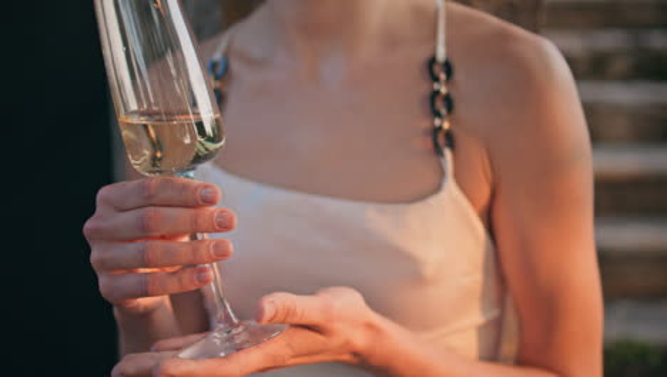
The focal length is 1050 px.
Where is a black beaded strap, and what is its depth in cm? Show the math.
Location: (441, 104)
Endpoints: (433, 56), (442, 154)
Size in pixels = sqrt((442 - 433)**2 + (154 - 56)**2) = 98 px
Actual size ~ 7.4 cm
Depth = focal length * actual size / size in pixels = 1050 * 7.4 / 98 = 79.3 cm
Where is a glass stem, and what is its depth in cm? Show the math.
Location: (215, 284)
Endpoints: (184, 172), (228, 330)
Size in pixels = sqrt((228 - 184)**2 + (330 - 172)**2) = 164 px
Actual size ~ 9.9 cm
Depth = focal length * actual size / size in pixels = 1050 * 9.9 / 164 = 63.4 cm
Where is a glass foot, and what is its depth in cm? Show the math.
Location: (233, 340)
Endpoints: (178, 354), (285, 324)
Size in pixels = sqrt((285 - 178)**2 + (354 - 324)**2) = 111 px
Actual size ~ 6.5 cm
Depth = focal length * actual size / size in pixels = 1050 * 6.5 / 111 = 61.5 cm
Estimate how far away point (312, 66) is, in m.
0.855
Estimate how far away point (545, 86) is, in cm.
74.4
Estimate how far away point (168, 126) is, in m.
0.578
